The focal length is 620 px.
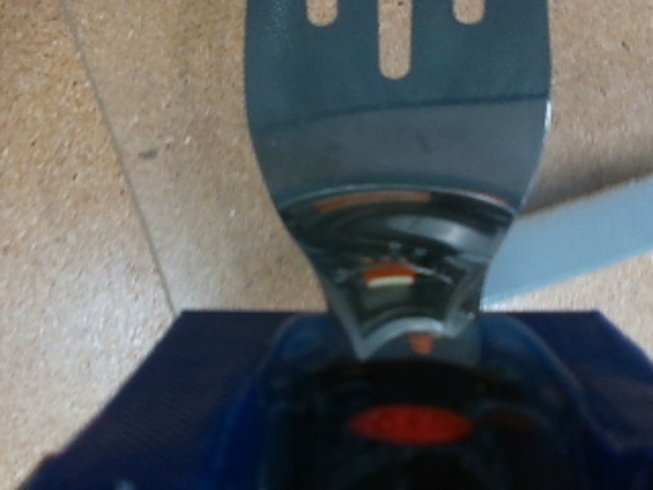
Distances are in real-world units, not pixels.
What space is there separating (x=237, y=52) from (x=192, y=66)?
0.061ft

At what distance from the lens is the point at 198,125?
0.806 ft

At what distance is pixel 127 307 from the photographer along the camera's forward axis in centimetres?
24.3

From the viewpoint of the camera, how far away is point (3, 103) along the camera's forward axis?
0.243m

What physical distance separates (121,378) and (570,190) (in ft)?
0.630

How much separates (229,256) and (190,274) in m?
0.017

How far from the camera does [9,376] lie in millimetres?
241

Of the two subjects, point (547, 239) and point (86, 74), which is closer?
point (547, 239)

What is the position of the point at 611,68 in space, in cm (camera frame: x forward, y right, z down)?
(25.4, 11.1, -7.1)

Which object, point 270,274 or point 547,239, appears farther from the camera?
point 270,274

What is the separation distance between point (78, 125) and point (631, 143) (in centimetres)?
21.9

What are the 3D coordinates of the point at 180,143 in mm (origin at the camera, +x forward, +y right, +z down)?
(245, -61, -39)

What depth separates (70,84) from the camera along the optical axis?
0.800 ft

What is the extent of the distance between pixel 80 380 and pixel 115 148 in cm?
9.1

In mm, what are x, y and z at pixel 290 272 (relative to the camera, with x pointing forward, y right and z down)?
(246, -18, 11)

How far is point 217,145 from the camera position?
246 millimetres

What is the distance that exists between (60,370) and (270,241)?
0.309 feet

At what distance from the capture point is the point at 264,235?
0.246 meters

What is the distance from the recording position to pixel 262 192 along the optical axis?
0.247 metres

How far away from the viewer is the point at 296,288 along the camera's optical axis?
0.246 metres

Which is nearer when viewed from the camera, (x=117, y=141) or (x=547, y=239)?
(x=547, y=239)
